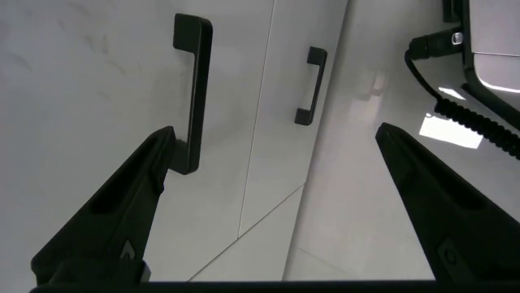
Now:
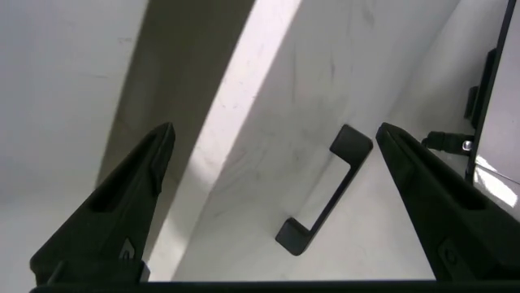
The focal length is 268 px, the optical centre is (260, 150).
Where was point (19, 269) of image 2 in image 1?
out of view
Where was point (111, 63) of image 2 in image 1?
out of view
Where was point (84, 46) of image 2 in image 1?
out of view
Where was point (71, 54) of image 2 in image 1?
out of view
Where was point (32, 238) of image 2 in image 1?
out of view
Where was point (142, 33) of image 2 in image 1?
out of view
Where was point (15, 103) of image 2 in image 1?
out of view
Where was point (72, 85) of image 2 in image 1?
out of view
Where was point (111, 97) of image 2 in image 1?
out of view
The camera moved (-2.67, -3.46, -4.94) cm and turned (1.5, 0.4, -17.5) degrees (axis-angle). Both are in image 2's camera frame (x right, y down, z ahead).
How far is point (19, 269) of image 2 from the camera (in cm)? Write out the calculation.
Same point in image 1: out of view, so can't triangulate
Estimated depth ≈ 15.7 cm
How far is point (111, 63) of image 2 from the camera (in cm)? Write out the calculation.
Same point in image 1: out of view, so can't triangulate
Estimated depth ≈ 13.1 cm
